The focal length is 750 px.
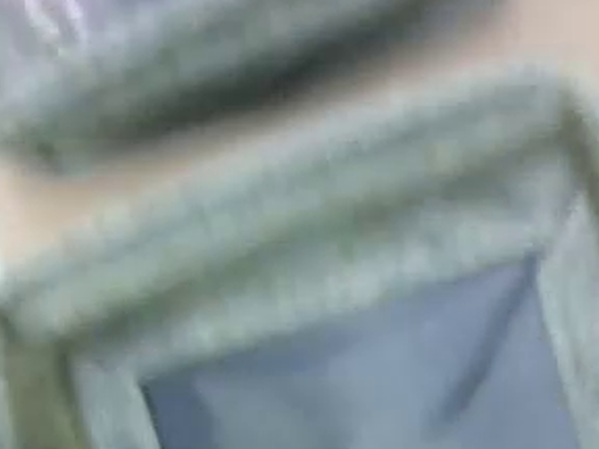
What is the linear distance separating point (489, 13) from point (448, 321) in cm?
12.2

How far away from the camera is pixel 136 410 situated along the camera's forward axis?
290mm

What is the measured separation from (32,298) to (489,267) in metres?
0.158

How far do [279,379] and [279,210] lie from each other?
0.083 meters

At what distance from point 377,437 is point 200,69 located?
5.69 inches

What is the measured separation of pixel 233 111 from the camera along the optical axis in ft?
1.022

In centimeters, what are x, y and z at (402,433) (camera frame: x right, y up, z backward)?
(3.8, -7.5, -26.8)

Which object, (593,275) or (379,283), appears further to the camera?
(379,283)

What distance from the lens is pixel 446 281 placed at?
270 millimetres

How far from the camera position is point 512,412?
0.258 m

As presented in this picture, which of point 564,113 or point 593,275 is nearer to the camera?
point 564,113

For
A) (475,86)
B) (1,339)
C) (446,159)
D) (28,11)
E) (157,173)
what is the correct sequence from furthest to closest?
(157,173) → (28,11) → (1,339) → (446,159) → (475,86)

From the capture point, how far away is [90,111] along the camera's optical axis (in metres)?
0.248

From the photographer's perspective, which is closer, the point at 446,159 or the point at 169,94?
the point at 446,159

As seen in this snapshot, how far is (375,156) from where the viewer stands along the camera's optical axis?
0.699 feet

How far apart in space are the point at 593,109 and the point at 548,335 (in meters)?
0.098

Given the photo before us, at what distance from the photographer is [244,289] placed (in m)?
0.282

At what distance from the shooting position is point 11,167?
1.104ft

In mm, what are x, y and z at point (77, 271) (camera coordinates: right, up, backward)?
(-70, -14, -232)

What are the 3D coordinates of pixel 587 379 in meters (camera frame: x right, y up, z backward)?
(0.101, -0.051, -0.248)

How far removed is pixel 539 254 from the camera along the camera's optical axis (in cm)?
25.8

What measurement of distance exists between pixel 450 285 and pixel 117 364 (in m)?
0.133

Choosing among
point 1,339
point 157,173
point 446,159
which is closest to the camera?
point 446,159
